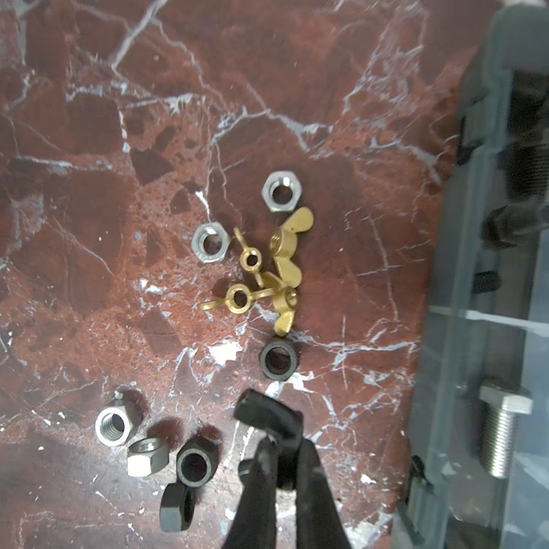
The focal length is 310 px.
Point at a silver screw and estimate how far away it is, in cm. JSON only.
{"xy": [508, 401], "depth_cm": 17.2}
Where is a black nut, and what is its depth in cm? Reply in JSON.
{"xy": [179, 504], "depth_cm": 18.6}
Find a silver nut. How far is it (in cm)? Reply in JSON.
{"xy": [279, 180], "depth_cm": 19.9}
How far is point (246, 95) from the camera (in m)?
0.213
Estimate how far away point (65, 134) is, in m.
0.220
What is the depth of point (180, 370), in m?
0.210
